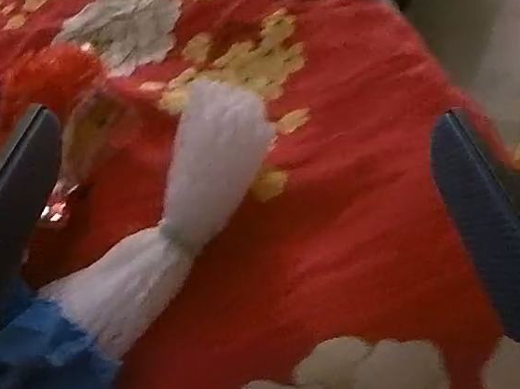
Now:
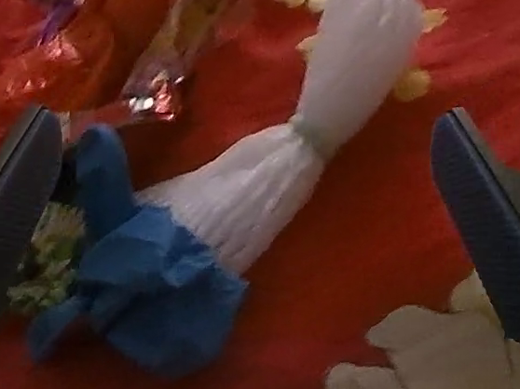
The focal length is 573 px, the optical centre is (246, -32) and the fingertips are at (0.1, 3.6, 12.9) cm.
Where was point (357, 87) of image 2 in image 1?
[211, 194]
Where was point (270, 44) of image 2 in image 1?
[156, 149]
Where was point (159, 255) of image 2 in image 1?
[44, 342]
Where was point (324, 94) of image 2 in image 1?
[182, 202]
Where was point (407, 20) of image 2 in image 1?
[249, 135]
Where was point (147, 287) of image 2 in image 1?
[36, 368]
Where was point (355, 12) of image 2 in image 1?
[199, 132]
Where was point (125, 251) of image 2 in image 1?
[20, 338]
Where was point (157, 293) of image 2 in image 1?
[44, 373]
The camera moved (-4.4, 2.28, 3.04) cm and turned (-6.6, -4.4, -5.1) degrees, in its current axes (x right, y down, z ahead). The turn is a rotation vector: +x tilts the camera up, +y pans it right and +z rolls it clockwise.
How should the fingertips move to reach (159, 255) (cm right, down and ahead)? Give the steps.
Match in image 1: (44, 342)
Lens distortion: too large to triangulate
Depth ≈ 15.4 cm
Right of the camera ≈ -2.6 cm
Down from the camera ≈ 8.5 cm
From the fingertips = (right, down, depth) - fingertips = (-2.6, 8.5, 15.4) - (0.1, 3.6, 12.9) = (-2.7, 4.9, 2.5) cm
Between the fingers? no
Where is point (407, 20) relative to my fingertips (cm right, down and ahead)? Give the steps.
Match in image 1: (249, 135)
Lens distortion: small
Without the rotation = (249, 135) rotated by (6.6, 4.4, 5.1) degrees = (281, 67)
Parallax in x = 281 - 407 = -126 px
Pixels from centre = 281 - 246 = 35 px
Depth = (focal length × move right - pixels from centre × move ahead) / parallax = (573 × (-4.4) - 35 × 3.04) / (-126) = (-2521.2 - 106.4) / (-126) = -2627.6 / (-126) = 20.9 cm
Right of the camera ≈ 6.1 cm
Down from the camera ≈ 2.0 cm
From the fingertips = (right, down, depth) - fingertips = (6.1, 2.0, 20.9) - (0.1, 3.6, 12.9) = (6.0, -1.6, 8.0) cm
Between the fingers? no
